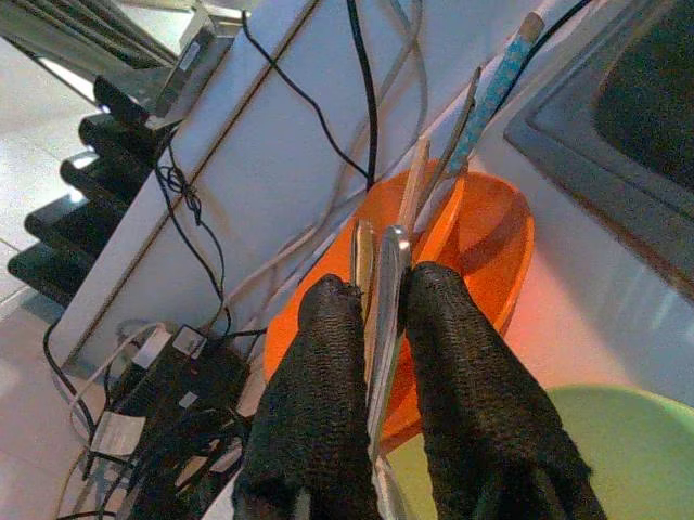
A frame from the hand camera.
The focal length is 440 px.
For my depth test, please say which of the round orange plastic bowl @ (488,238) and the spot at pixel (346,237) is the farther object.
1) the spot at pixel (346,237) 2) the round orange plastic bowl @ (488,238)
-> 1
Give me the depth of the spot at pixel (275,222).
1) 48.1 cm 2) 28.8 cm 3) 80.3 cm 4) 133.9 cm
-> 1
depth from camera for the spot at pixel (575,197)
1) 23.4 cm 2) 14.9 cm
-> 1
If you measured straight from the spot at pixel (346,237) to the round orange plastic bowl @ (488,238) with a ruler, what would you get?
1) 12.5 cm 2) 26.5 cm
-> 1
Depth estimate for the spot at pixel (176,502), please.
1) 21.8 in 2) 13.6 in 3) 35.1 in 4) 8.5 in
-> 2
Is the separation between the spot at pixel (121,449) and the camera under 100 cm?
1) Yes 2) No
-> 1
